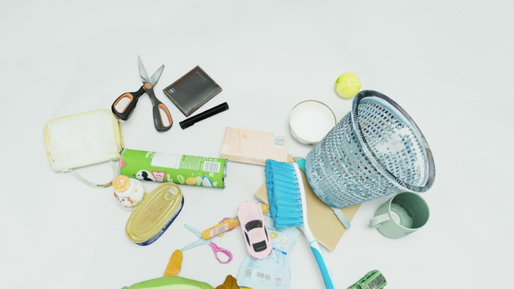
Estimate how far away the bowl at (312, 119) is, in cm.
90.0
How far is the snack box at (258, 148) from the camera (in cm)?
88.1
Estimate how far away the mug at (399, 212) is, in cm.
78.9
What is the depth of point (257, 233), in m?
0.744
